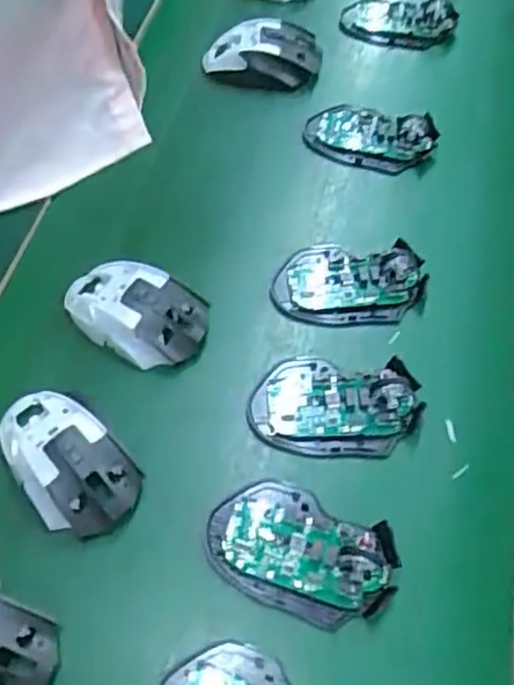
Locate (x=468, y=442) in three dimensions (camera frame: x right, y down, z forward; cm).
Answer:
(14.3, 6.8, 50.1)

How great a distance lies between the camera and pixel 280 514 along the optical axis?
18.29 inches

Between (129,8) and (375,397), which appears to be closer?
(375,397)

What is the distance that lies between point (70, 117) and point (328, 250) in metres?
0.25

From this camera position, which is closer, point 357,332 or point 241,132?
point 357,332

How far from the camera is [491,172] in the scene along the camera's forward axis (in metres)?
0.63

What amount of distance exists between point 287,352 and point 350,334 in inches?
2.00

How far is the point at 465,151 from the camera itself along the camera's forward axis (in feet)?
2.12

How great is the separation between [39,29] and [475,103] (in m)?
0.40

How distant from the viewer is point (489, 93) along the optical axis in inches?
27.26

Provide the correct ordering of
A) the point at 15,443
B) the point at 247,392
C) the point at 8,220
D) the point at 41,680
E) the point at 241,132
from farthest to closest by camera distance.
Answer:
the point at 241,132 > the point at 8,220 > the point at 247,392 > the point at 15,443 > the point at 41,680

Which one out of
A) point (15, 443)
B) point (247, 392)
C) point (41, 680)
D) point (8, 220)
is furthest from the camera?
point (8, 220)

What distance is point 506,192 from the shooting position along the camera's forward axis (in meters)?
0.62

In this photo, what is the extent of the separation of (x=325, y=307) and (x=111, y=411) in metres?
0.18

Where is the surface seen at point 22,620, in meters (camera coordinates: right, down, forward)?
(-0.134, 0.159, 0.410)

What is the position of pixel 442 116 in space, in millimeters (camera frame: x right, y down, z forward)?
(169, -207, 662)

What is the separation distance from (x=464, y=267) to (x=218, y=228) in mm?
224

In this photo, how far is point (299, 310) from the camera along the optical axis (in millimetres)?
554

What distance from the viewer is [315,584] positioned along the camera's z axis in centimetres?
44.1

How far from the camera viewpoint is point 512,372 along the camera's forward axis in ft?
1.74

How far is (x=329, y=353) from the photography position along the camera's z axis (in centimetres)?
53.5

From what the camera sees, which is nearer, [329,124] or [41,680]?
[41,680]

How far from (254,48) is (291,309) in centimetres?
29.8
